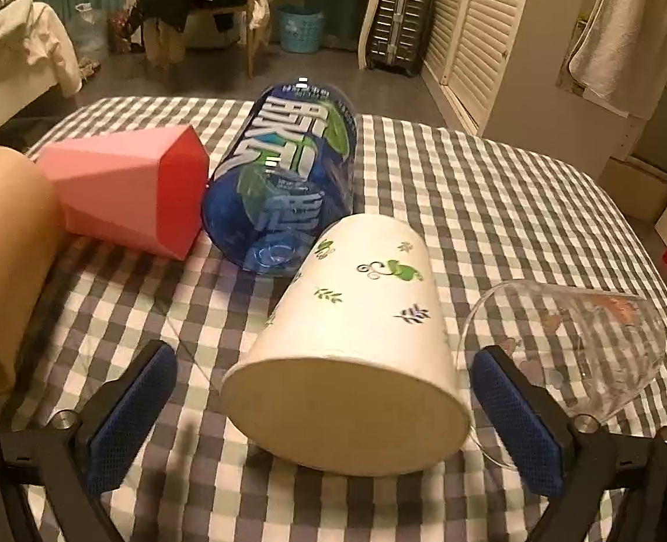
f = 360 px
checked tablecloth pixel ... (472, 177)
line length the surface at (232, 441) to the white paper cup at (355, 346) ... 7.9 cm.
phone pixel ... No phone visible.
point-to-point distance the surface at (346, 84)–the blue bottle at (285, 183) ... 192.1 cm.
